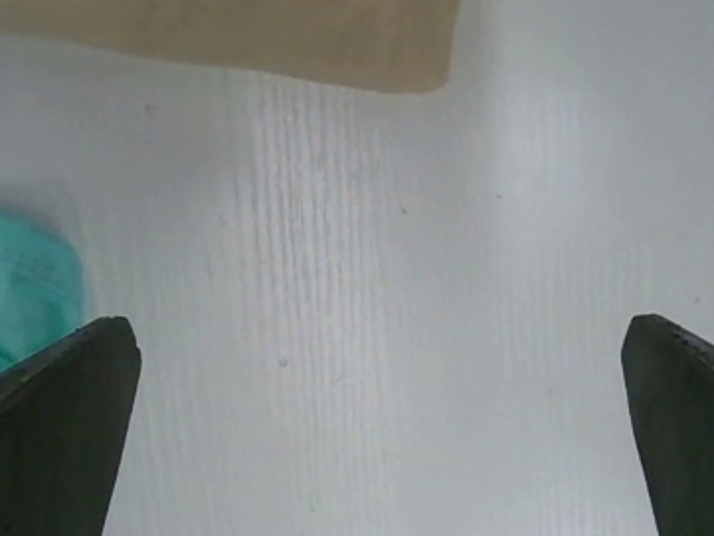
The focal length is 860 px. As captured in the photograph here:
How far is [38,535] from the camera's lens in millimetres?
109

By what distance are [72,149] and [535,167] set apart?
0.475 ft

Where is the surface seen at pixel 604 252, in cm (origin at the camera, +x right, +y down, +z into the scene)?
(8.8, -0.6, 30.1)

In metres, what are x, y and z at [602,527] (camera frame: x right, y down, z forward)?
(0.096, 0.101, 0.334)

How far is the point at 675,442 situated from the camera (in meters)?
0.123

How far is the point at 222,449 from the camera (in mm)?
267

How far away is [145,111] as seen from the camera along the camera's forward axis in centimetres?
23.2

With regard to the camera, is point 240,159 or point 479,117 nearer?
point 240,159

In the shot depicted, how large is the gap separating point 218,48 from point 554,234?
0.432 ft

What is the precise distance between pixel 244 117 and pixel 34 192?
0.060 meters

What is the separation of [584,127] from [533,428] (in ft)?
0.357

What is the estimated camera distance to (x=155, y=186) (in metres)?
0.239

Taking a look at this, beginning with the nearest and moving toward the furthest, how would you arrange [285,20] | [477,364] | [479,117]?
1. [285,20]
2. [479,117]
3. [477,364]

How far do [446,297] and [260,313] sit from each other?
63 millimetres

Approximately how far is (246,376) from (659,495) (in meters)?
0.155

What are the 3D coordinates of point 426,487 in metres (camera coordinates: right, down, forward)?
(0.024, 0.076, 0.299)

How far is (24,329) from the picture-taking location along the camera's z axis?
0.760 feet

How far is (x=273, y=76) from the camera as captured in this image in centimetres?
24.2

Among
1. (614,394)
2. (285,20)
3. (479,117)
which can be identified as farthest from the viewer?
(614,394)

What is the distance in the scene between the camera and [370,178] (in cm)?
26.1

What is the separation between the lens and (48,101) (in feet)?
0.732

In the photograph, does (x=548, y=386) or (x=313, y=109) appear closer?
(x=313, y=109)
